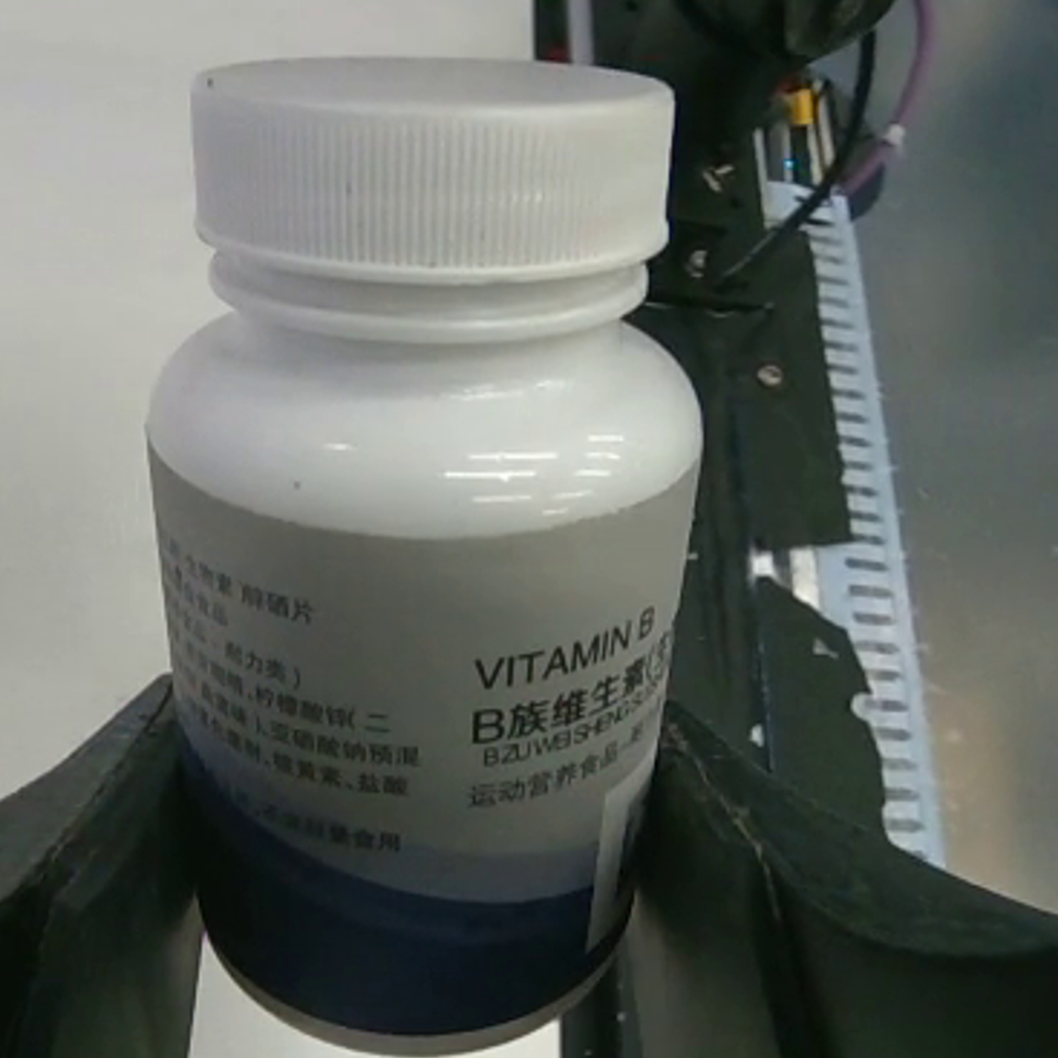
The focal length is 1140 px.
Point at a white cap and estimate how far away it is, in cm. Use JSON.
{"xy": [384, 171], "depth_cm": 7.7}
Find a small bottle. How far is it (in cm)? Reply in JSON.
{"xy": [422, 459], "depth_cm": 8.4}
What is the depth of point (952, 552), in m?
0.446
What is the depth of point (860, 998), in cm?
6.1
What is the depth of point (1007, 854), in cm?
40.5
